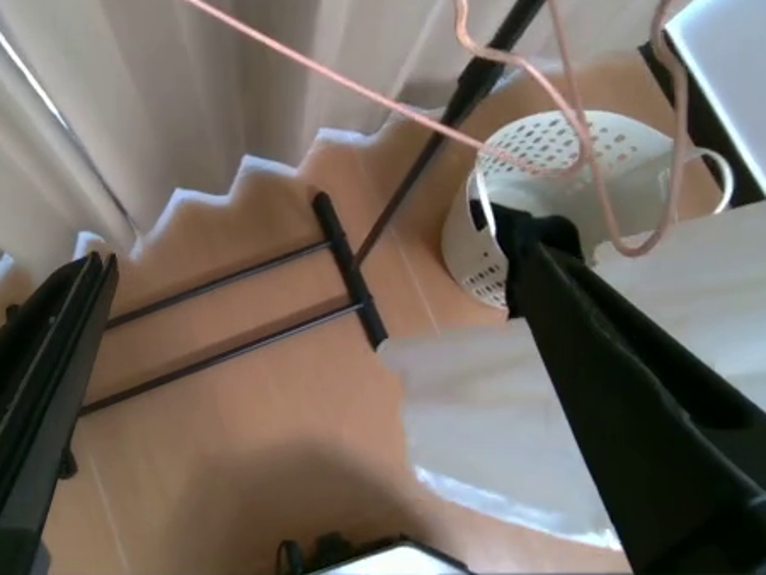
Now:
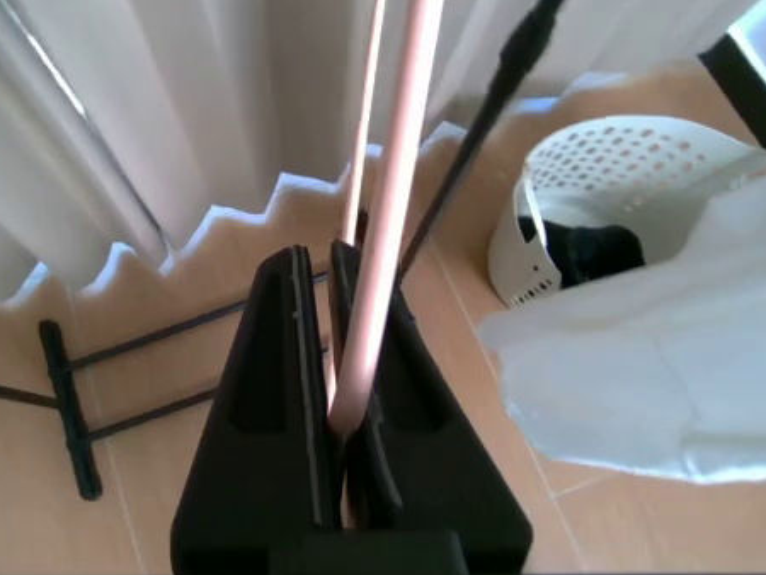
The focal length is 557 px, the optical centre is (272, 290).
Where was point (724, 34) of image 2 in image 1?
[660, 30]
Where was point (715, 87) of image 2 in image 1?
[651, 77]
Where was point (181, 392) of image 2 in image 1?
[149, 372]
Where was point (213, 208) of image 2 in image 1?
[177, 191]
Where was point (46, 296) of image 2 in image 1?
[13, 284]
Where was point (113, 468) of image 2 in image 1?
[85, 448]
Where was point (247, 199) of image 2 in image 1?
[213, 185]
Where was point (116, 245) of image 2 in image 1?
[83, 234]
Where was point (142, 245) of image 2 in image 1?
[111, 233]
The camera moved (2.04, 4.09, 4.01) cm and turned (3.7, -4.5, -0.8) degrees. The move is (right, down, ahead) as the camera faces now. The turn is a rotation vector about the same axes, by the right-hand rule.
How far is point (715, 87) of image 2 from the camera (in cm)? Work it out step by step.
Match in image 1: (651, 77)
Lens distortion: too large to triangulate
Depth by eye ≈ 130.9 cm
